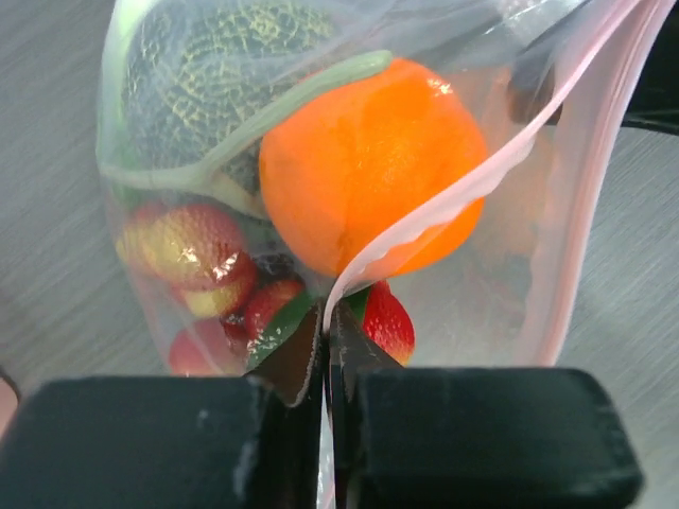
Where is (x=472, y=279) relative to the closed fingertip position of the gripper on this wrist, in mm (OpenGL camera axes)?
(106, 1, -176)

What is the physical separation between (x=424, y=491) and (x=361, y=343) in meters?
0.074

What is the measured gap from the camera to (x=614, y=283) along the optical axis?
332mm

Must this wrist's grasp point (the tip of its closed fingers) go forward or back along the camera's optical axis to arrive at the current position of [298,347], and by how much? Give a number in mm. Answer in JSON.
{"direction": "back", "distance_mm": 49}

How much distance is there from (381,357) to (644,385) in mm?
340

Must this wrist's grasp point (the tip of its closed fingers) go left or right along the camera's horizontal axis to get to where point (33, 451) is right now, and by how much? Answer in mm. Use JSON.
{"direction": "left", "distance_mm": 19}

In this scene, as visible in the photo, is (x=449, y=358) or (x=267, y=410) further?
(x=449, y=358)

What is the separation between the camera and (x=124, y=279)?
0.317 metres

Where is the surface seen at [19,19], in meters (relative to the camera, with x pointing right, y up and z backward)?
(-0.255, 0.188, -0.328)

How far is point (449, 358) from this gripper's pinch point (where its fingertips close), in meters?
0.203

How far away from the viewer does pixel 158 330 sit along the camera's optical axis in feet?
0.935

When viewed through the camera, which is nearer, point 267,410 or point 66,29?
point 267,410

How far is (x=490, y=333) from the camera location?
0.324m

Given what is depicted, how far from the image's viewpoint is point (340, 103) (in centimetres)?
12.4

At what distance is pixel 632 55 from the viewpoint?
0.265 feet

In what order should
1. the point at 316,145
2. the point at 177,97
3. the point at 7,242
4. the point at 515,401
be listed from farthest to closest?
the point at 7,242, the point at 177,97, the point at 316,145, the point at 515,401

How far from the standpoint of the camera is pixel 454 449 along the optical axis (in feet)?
0.100

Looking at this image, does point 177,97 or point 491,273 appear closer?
point 177,97

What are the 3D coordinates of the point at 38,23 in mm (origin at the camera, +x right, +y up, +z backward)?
(-240, 186, -329)

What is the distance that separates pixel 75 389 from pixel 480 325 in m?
0.322

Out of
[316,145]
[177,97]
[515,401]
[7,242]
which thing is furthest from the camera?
[7,242]

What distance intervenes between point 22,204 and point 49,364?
12.5 cm

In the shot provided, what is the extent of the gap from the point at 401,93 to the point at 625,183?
30.4cm

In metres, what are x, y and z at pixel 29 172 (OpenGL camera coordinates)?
(-0.242, 0.066, -0.320)

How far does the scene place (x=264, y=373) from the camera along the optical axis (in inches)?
3.31

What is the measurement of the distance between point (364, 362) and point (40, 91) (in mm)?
370

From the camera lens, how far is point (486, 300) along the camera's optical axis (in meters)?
0.325
